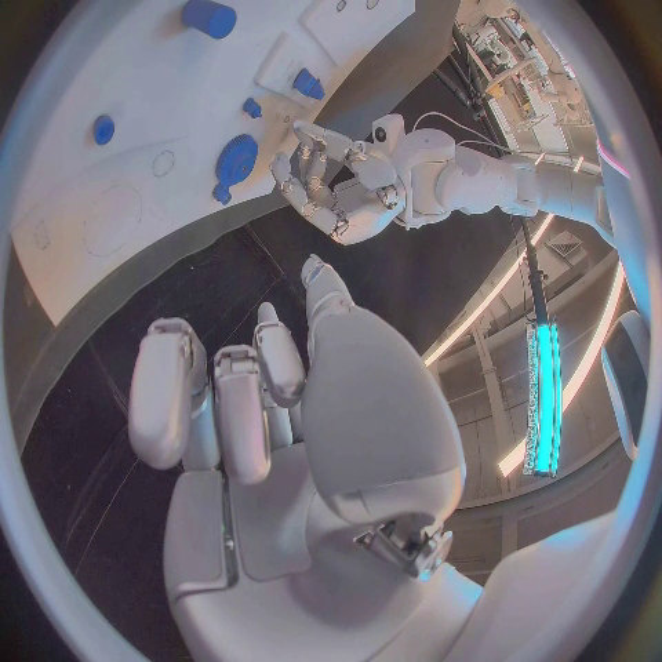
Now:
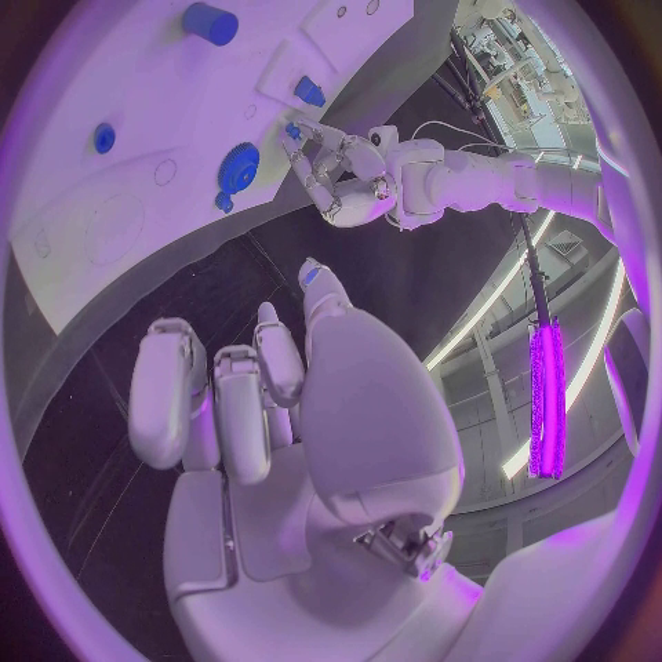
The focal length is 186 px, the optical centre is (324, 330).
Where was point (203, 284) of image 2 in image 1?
[201, 277]
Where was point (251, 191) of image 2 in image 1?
[249, 183]
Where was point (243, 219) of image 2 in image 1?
[241, 212]
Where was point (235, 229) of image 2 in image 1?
[233, 221]
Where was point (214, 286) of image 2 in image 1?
[212, 278]
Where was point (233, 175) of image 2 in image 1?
[231, 167]
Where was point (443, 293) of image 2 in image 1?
[441, 289]
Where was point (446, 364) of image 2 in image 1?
[443, 361]
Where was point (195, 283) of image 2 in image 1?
[193, 275]
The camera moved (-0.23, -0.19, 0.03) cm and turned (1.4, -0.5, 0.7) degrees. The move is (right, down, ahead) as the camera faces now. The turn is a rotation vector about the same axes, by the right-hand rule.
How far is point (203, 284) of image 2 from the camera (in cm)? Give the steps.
Same point in image 1: (201, 277)
Lens distortion: too large to triangulate
Depth by eye ~ 70.1 cm
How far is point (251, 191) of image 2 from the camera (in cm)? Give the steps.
Same point in image 1: (249, 183)
Lens distortion: too large to triangulate
Depth by eye ~ 27.2 cm
